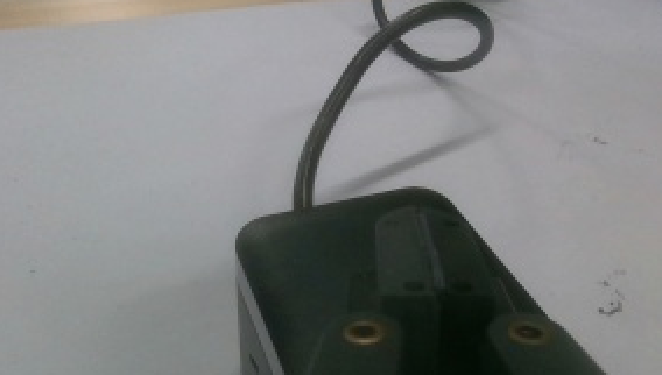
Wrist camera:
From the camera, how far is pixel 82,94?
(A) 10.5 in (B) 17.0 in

A

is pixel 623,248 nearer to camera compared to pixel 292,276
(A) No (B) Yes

A

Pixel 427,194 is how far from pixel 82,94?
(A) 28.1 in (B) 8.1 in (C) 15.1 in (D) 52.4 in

B

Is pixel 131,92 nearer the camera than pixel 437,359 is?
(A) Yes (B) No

B

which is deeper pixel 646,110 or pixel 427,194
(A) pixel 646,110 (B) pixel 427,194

A

